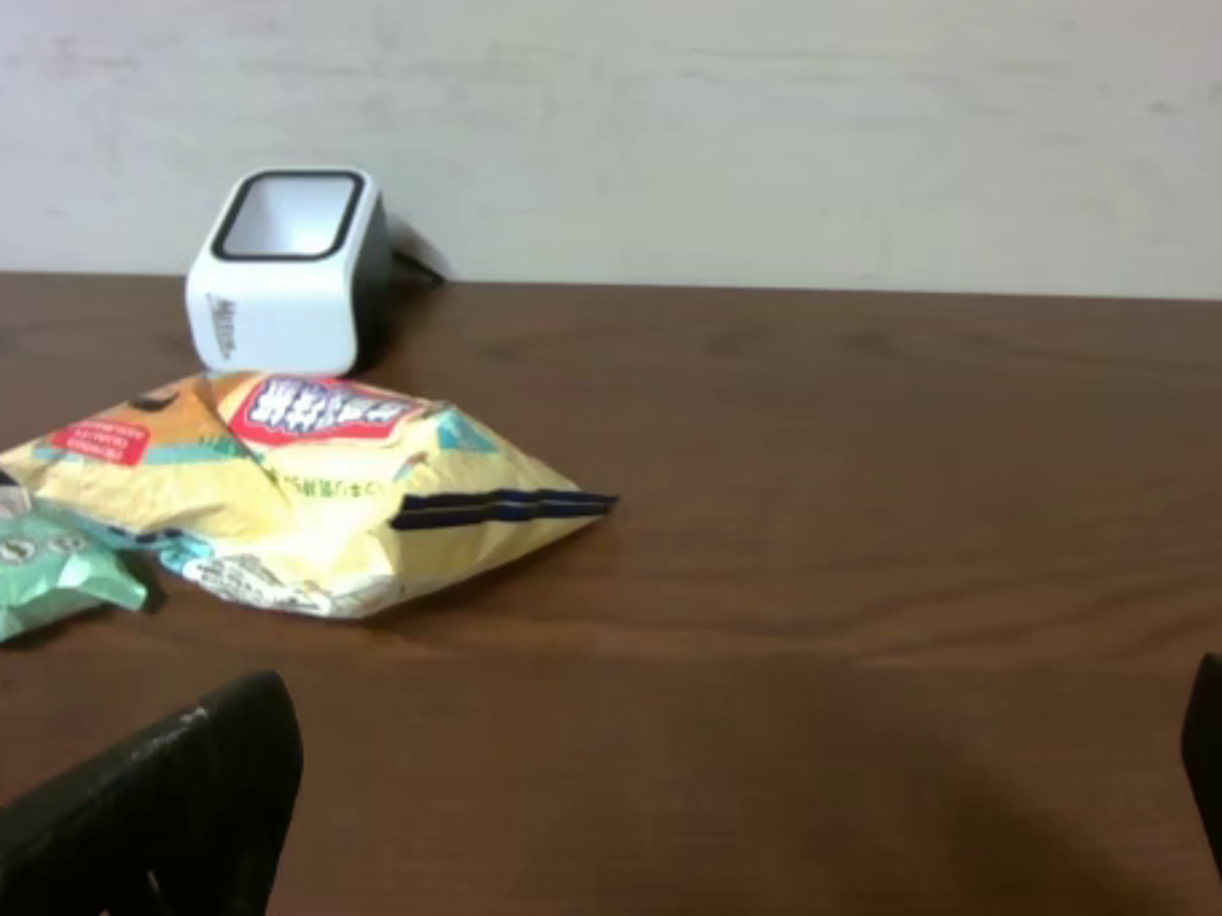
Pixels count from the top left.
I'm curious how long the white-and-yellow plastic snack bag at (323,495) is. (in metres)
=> close to 0.222 m
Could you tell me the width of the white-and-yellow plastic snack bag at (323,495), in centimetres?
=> Probably around 9.4 cm.
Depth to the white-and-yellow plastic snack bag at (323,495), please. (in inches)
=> Roughly 12.8 in.
